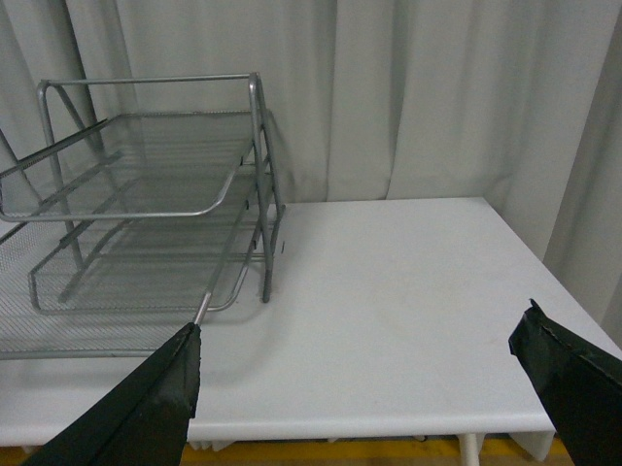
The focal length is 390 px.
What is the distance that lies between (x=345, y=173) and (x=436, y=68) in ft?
0.74

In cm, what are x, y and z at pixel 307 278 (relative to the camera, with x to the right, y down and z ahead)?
(-0.5, 5.7, 54.7)

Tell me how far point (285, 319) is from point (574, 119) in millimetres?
530

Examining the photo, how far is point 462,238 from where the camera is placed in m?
0.62

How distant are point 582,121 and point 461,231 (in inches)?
9.58

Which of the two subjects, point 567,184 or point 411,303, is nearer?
point 411,303

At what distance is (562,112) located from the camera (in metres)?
0.60

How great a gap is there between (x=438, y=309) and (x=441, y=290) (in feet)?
0.12

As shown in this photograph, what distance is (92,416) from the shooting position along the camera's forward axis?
6.8 centimetres

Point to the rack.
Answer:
(147, 183)

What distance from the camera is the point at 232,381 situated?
40.3 centimetres

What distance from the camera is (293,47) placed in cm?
59.7

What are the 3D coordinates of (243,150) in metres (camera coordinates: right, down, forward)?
(-0.080, -0.103, 0.457)

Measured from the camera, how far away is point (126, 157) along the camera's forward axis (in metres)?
0.62

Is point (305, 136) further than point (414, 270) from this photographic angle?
Yes

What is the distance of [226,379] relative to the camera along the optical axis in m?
0.41

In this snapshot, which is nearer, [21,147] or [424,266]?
[424,266]

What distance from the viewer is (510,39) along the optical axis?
1.913 feet
